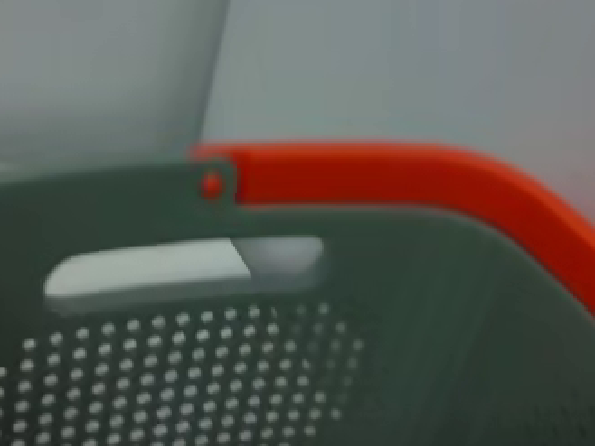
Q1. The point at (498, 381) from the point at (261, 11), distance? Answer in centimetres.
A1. That's roughly 32.2 centimetres.

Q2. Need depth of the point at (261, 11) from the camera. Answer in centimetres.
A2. I'd estimate 68.2 centimetres.

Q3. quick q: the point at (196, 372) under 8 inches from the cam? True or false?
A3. false

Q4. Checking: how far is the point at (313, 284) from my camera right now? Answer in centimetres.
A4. Somewhere near 42.7 centimetres.

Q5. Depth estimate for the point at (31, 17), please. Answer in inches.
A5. The depth is 25.4 inches.

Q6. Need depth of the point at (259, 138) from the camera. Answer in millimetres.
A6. It's about 706 millimetres away.

